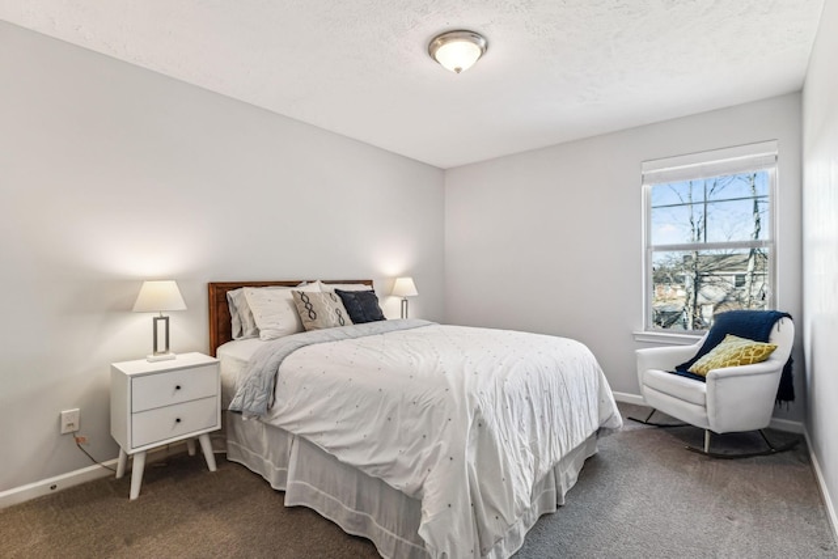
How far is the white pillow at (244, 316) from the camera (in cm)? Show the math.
Edge pixels: (238, 288), (245, 339)
Physical size ≈ 36.6 cm
Size in pixels = √((245 − 238)² + (339 − 288)²) = 51 px
Focal length ≈ 420 px
Depth = focal length × physical size / size in pixels = 420 × 36.6 / 51 = 301.4 cm
